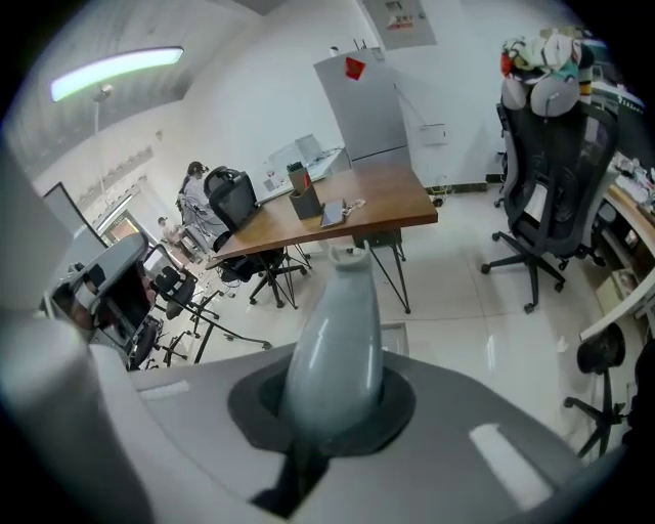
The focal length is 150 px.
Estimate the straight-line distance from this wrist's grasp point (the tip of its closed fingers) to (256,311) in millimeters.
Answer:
1528

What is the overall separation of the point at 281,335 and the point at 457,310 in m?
1.248

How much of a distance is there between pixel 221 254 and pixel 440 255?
1484mm

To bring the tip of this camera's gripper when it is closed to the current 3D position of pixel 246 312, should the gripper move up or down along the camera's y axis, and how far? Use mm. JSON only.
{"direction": "down", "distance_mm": 460}

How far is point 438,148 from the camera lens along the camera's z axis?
117.1 centimetres

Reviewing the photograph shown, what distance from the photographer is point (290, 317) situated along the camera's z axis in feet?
3.970

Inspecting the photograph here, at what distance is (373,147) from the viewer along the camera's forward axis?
1086 millimetres

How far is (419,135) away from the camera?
1141 mm

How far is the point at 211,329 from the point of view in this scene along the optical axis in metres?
0.894

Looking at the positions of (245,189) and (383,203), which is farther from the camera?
(245,189)

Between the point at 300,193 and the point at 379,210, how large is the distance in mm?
303

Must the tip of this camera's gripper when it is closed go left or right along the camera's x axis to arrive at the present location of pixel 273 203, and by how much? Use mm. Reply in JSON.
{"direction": "left", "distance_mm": 344}

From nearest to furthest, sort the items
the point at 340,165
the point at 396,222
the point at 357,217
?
the point at 396,222 < the point at 357,217 < the point at 340,165

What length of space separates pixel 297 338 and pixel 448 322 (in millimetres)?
1017

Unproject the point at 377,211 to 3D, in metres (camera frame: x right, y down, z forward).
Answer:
(0.142, -0.149, 0.423)

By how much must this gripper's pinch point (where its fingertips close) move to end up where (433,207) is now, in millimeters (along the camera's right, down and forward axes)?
(281, -198, 236)

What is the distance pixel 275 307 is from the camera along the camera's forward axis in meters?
1.344

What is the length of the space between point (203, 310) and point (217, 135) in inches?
95.35

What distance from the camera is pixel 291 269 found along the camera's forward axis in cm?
149.3

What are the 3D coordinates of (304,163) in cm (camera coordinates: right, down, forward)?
(-18.8, -79.5, 109.6)

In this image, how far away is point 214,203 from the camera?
706 mm

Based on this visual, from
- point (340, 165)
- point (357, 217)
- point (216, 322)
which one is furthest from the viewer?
point (216, 322)

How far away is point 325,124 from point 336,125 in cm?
11.5

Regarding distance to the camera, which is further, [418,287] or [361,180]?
[418,287]

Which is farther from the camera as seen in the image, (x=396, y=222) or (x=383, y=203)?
(x=383, y=203)

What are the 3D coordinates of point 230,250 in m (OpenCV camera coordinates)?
(-0.484, -0.063, 0.692)

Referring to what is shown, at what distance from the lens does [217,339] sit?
1322 millimetres
